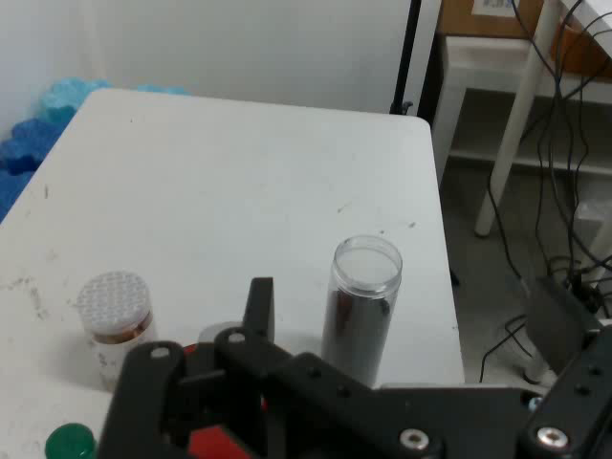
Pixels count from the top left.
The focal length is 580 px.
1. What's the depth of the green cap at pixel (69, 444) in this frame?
About 47.1 cm
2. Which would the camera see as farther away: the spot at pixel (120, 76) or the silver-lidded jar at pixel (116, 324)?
The spot at pixel (120, 76)
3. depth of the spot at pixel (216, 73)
About 143.0 cm
